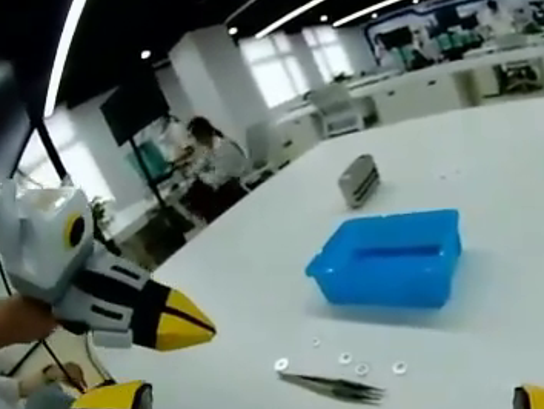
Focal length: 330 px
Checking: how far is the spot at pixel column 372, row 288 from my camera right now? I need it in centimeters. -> I'd estimate 33.4 centimeters.
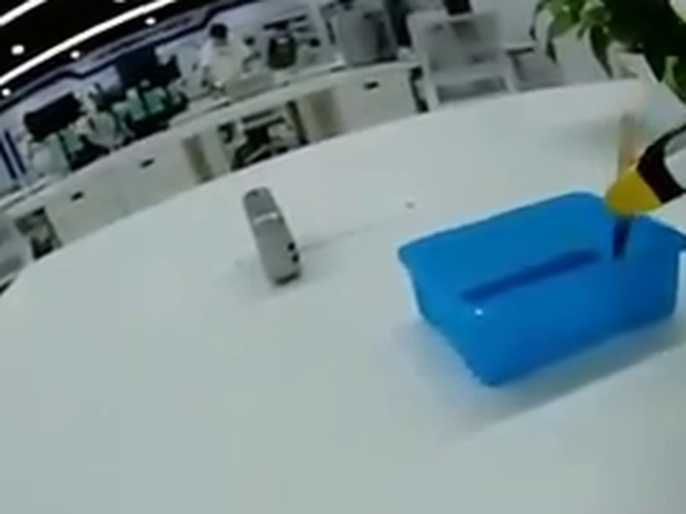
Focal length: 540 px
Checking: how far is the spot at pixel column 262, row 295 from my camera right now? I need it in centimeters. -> I'd estimate 50.0 centimeters.
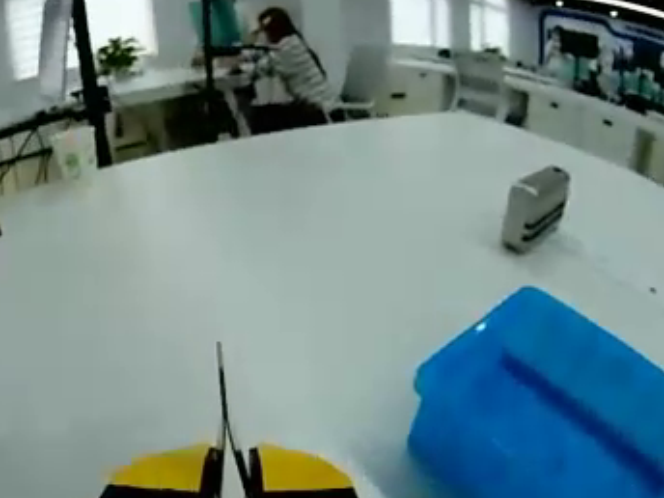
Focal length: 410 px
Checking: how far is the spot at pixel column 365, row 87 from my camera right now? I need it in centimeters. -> I'd estimate 222.0 centimeters.
